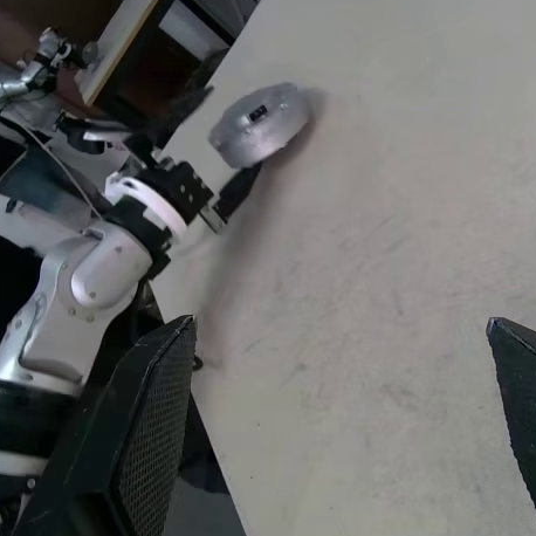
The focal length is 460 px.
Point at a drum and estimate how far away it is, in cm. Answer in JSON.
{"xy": [260, 122], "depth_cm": 39.0}
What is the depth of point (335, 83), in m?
0.418
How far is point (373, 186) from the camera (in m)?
0.315
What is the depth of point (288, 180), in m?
0.398
